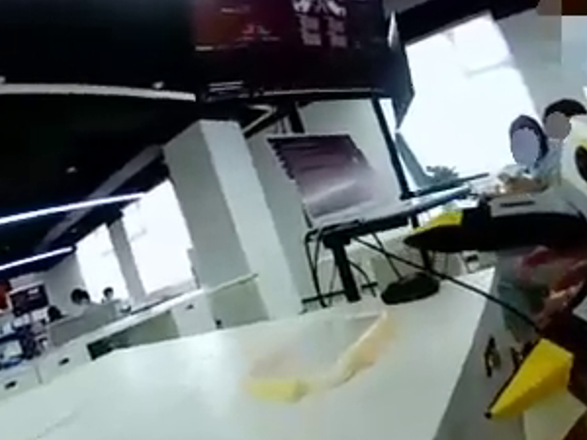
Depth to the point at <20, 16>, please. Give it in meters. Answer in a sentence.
The range from the camera to the point at <20, 16> is 2.08m.
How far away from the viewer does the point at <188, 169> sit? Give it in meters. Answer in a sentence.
The distance from the camera to the point at <188, 169> comes out to 4.68m.
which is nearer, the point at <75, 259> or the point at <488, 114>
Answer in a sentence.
Looking at the point at <75, 259> and the point at <488, 114>, the camera sits closer to the point at <488, 114>.
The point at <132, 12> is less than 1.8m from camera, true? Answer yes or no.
No
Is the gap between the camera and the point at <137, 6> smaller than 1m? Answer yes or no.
No
